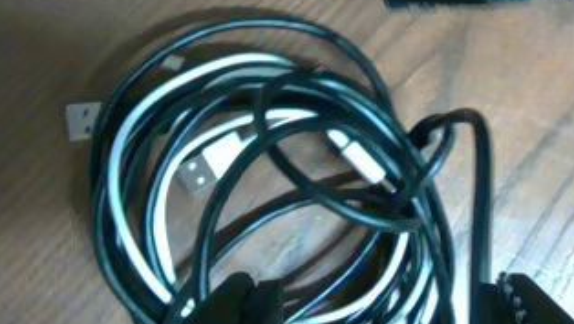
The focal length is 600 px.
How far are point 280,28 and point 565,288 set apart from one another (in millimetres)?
163

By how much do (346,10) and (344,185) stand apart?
0.073 metres

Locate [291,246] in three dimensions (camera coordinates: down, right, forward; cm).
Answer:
(3.2, 0.3, 23.4)

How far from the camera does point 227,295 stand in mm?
88

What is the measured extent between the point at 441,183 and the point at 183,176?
0.336 feet

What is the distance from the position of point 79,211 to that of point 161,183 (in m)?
0.031

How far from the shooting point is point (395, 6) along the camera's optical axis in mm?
201

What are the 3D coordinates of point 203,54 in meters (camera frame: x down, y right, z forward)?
(-0.042, -0.032, 0.236)

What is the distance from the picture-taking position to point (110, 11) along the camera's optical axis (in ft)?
0.765

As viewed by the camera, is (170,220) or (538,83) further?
(538,83)

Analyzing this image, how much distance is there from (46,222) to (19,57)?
2.36 inches

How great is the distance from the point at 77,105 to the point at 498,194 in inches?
6.67

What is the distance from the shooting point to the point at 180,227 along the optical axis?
9.07 inches

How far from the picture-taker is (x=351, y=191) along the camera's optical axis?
0.236 m

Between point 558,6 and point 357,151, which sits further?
point 558,6

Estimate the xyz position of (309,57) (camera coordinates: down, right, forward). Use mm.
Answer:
(-42, 10, 240)

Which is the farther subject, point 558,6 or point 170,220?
point 558,6

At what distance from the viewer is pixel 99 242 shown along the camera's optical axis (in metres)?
0.218

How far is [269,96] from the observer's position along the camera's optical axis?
0.223 meters

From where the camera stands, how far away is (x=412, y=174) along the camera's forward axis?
8.88 inches

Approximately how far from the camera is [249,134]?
0.764 ft
